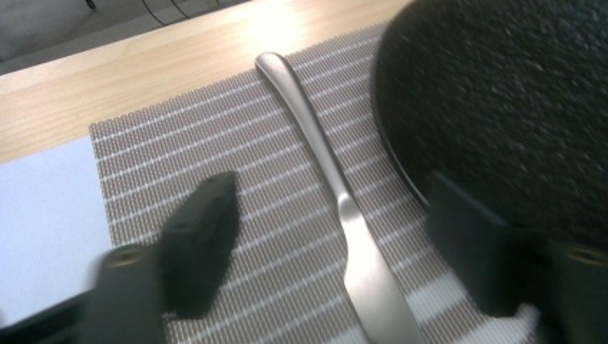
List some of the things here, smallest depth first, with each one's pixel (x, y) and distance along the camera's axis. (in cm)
1. silver butter knife: [386, 317]; 12.6 cm
2. gray woven placemat: [284, 281]; 13.3 cm
3. white paper sheet: [53, 224]; 14.5 cm
4. black round plate: [509, 98]; 16.7 cm

